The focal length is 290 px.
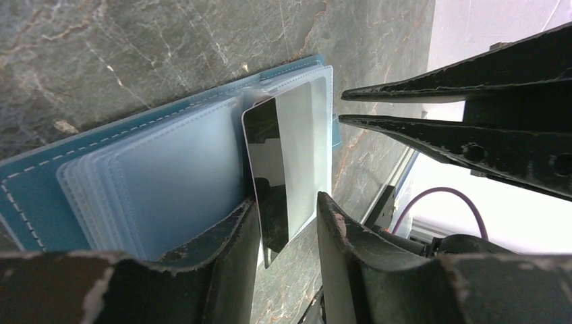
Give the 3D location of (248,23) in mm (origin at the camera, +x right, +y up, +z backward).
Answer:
(-18, 59, -124)

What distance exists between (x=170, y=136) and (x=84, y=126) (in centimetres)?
2.3

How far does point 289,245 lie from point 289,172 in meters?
0.071

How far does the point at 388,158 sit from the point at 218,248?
0.330 metres

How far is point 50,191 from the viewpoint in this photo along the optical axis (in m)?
0.076

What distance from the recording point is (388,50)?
27.9 cm

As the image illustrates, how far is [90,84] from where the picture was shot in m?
0.081

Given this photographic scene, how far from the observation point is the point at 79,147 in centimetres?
7.9

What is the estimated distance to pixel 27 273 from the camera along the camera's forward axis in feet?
0.106

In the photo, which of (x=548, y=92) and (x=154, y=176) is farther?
(x=548, y=92)

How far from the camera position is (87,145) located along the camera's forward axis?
8.1 cm

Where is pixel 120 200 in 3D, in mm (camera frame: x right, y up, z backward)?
(-48, -11, -82)

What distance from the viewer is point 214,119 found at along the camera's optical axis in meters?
0.111

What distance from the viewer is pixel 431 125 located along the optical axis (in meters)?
0.144

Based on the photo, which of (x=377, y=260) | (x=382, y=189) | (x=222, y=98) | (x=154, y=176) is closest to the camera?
(x=377, y=260)

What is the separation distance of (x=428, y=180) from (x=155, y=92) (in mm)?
618

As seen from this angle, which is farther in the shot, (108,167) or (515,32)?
(515,32)

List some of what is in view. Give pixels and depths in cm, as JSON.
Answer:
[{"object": "teal cover", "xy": [34, 182], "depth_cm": 7.2}, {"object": "credit card", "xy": [270, 162], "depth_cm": 13.7}]
